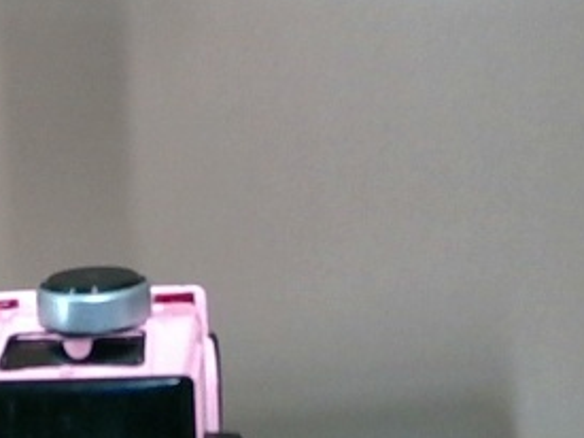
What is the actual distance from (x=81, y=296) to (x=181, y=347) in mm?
21

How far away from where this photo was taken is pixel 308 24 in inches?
13.89

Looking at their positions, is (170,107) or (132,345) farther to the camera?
(170,107)

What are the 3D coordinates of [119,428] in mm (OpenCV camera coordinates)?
(-30, 36, 140)

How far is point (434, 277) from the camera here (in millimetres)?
367

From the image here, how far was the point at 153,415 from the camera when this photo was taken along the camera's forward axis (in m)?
0.141

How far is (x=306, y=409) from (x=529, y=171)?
138 mm

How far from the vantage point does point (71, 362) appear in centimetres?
14.4

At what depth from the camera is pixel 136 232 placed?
357mm

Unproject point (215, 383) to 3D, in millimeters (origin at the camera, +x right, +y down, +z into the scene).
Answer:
(-18, 37, 188)

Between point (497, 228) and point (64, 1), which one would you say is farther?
point (497, 228)

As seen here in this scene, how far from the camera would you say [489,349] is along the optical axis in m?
0.372

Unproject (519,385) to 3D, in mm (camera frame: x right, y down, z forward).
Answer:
(94, 70, 374)

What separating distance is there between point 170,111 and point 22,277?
10.0 cm

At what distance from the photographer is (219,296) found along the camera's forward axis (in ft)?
1.188

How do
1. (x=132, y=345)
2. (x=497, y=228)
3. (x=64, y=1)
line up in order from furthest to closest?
(x=497, y=228), (x=64, y=1), (x=132, y=345)

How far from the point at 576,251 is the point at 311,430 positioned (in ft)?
0.443

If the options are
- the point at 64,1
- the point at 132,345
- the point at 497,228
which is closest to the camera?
the point at 132,345

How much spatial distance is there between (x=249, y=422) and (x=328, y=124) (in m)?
0.134

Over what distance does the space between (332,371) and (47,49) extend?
0.187 metres

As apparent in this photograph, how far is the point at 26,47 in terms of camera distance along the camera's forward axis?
345mm

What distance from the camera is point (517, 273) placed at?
1.211ft
